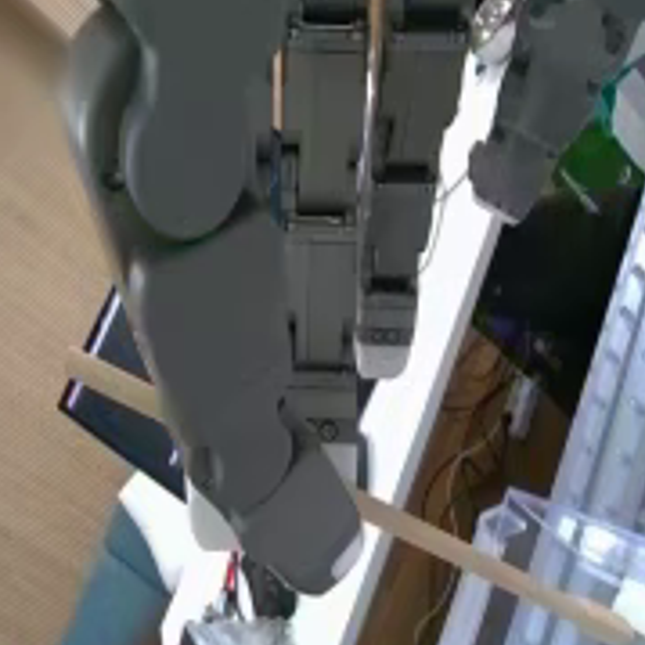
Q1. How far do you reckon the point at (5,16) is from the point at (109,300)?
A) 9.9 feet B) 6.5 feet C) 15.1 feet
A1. B

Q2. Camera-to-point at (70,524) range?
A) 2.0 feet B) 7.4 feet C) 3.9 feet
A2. B

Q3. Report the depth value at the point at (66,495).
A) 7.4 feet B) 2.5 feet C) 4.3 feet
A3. A

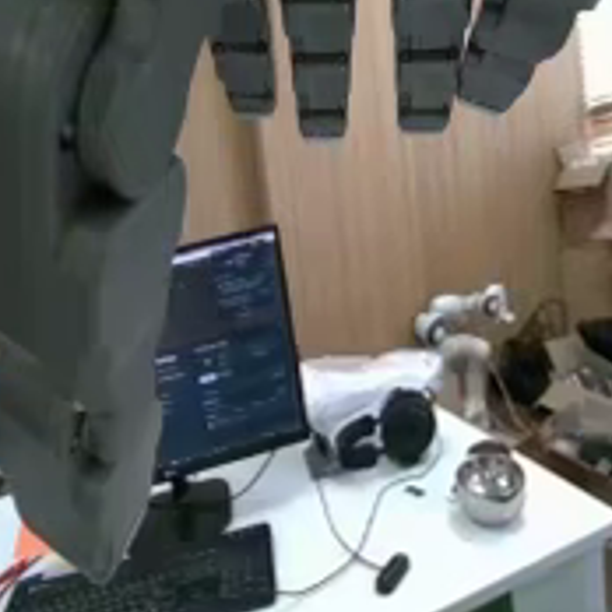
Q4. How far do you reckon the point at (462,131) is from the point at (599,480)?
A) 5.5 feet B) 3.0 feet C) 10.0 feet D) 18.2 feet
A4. A

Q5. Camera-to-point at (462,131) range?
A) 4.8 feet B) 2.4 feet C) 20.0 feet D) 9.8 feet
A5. D

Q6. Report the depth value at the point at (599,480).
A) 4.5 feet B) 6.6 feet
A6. B

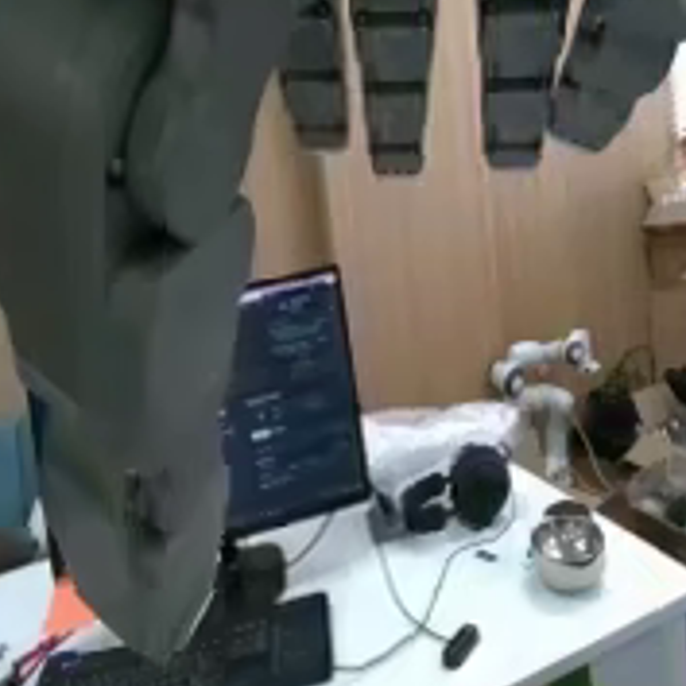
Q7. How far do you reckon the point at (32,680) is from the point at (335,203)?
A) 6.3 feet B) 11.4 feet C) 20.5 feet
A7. A

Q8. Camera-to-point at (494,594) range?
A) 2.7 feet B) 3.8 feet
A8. A

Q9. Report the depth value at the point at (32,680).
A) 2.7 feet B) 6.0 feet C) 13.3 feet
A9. A

